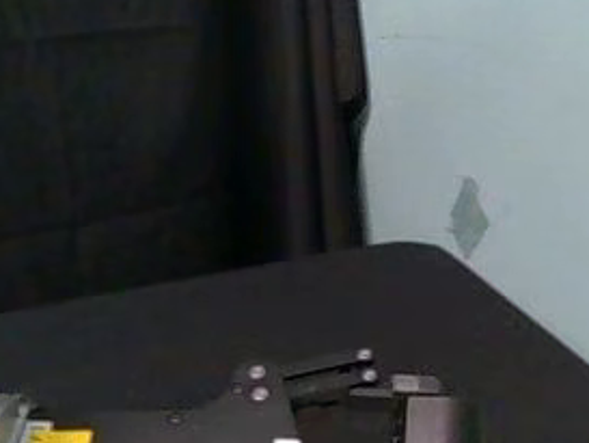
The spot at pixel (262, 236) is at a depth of 948 millimeters.
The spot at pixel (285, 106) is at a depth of 857 millimeters.
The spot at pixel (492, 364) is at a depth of 562 millimeters.
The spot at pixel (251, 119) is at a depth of 905 millimeters.
